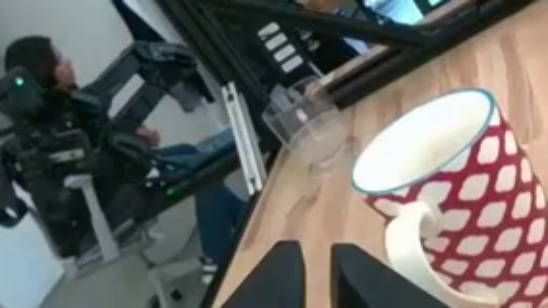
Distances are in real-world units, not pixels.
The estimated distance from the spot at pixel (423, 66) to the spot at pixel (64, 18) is 426.1 cm.
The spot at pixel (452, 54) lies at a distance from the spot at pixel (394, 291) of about 66.8 cm.
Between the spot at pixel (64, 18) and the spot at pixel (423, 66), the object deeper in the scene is the spot at pixel (64, 18).
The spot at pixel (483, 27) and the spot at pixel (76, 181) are 57.0 cm apart.
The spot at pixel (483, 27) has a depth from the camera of 71.6 cm.
